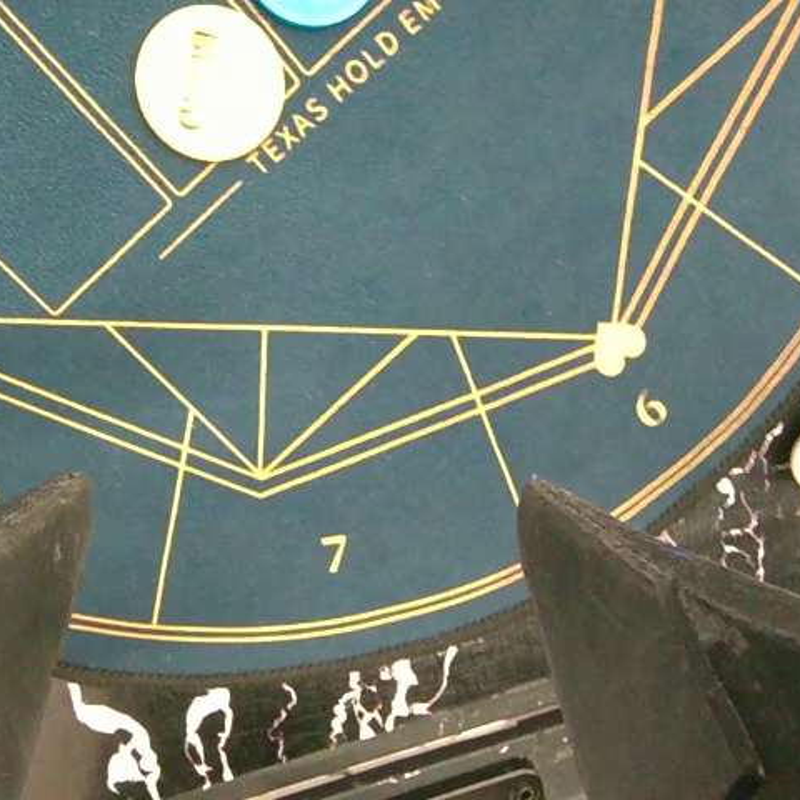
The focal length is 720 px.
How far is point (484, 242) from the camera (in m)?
0.282
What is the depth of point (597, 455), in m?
0.312
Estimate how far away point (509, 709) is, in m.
0.343
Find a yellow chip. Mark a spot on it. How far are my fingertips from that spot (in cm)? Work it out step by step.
Where the fingertips would meet: at (300, 492), depth: about 14.9 cm
Yellow chip: at (209, 79), depth: about 24.8 cm
Forward = object depth - fingertip depth = 24.8 - 14.9 = 9.9 cm
Right of the fingertips: about -3.3 cm
Down from the fingertips: about -13.1 cm
Straight-line distance = sqrt(forward^2 + right^2 + down^2) = sqrt(9.9^2 + (-3.3)^2 + (-13.1)^2) = 16.7 cm
